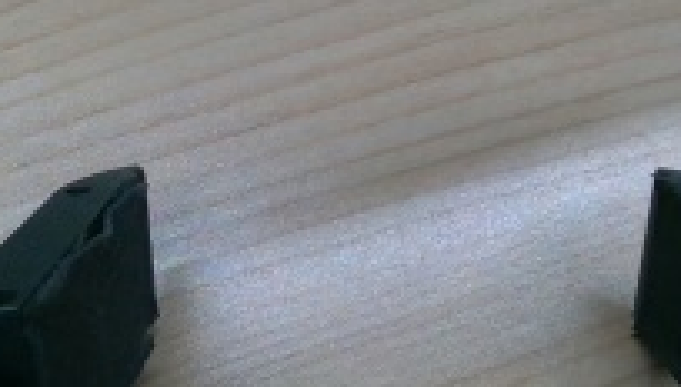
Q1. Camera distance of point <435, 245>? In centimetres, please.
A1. 11.1

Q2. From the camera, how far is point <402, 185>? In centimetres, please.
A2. 11.5

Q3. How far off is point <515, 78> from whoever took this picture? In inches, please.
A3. 4.9

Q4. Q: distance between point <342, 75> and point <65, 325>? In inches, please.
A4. 2.8

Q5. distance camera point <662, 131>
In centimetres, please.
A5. 12.1

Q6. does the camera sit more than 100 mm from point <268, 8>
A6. Yep.

